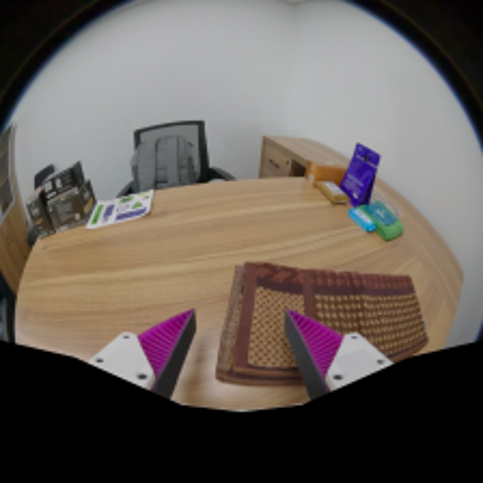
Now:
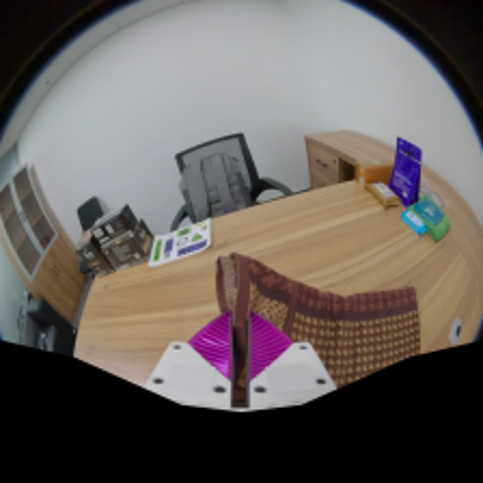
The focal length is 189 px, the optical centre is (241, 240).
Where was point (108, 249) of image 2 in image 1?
[53, 205]
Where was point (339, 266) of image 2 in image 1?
[279, 244]
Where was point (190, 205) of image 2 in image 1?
[137, 182]
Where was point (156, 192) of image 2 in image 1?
[107, 169]
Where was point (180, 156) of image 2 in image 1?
[138, 132]
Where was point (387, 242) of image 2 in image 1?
[331, 231]
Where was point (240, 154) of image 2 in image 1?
[196, 140]
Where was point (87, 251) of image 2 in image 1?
[34, 206]
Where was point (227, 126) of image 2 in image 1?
[191, 113]
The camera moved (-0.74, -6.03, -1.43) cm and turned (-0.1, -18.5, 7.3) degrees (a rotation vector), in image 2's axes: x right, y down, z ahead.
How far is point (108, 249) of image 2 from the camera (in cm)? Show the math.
Same point in image 1: (53, 205)
Lens distortion: too large to triangulate
Estimated depth ≈ 45.1 cm
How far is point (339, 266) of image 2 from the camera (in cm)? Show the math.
Same point in image 1: (279, 244)
Lens distortion: too large to triangulate
Estimated depth ≈ 33.5 cm
